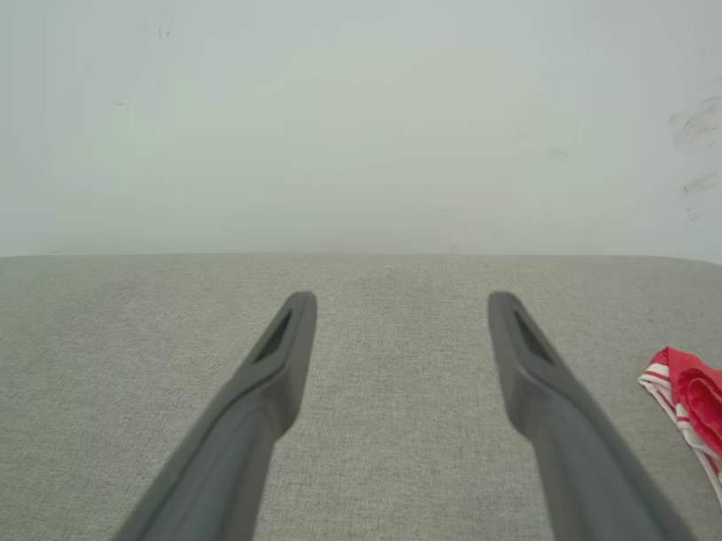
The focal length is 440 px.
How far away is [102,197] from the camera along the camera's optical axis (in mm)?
775

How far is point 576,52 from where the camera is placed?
1.768ft

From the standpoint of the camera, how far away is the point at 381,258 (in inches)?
20.19

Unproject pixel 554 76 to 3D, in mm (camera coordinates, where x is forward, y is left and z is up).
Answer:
(556, -255, 258)

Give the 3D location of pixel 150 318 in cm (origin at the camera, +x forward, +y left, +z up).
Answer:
(42.8, 20.1, -4.6)

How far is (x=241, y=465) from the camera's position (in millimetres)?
67

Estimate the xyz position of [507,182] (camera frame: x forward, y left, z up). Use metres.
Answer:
(0.636, -0.218, 0.132)

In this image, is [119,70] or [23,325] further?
[119,70]

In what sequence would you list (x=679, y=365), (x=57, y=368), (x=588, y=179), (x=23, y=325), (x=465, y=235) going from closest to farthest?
(x=679, y=365)
(x=57, y=368)
(x=23, y=325)
(x=588, y=179)
(x=465, y=235)

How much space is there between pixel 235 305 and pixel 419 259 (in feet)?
0.693

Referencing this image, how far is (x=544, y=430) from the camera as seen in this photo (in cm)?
7.3

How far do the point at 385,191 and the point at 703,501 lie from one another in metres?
0.543

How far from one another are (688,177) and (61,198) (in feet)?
3.333

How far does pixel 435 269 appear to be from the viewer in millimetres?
470

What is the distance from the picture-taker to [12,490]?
27.4 cm

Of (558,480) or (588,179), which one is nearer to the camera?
(558,480)

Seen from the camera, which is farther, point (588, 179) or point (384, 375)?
point (588, 179)

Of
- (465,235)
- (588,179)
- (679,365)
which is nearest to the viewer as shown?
(679,365)

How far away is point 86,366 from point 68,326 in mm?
82

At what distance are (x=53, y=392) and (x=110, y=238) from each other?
1.769 ft

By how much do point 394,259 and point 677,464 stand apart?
1.105ft

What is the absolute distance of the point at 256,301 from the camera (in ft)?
1.433

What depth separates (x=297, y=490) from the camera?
0.831ft
